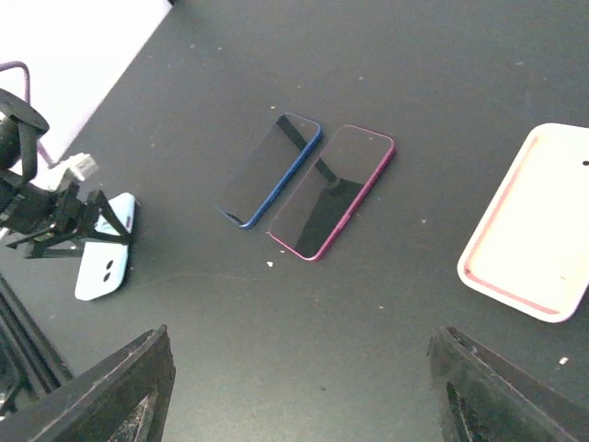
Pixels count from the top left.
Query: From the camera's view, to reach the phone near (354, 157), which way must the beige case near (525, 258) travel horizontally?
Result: Left
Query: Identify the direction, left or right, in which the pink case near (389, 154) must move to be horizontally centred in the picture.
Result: Left
